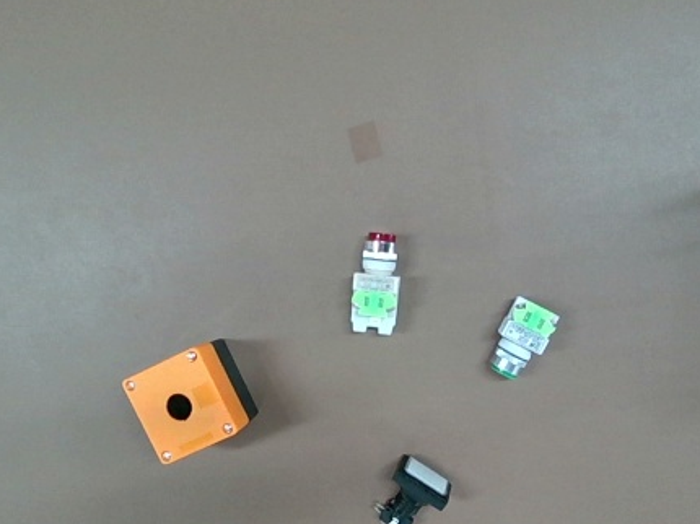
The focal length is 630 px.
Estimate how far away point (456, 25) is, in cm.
50.6
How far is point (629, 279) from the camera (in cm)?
52.0
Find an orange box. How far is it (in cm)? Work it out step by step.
Pixel: (192, 399)
Edges: (141, 425), (239, 378)
Span in pixels = sqrt((239 - 141)^2 + (425 - 378)^2) = 109 px
Physical span: about 8.8 cm
Distance from the camera = focal length * physical span / span in pixels = 630 * 8.8 / 109 = 50.9 cm
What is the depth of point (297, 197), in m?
0.536
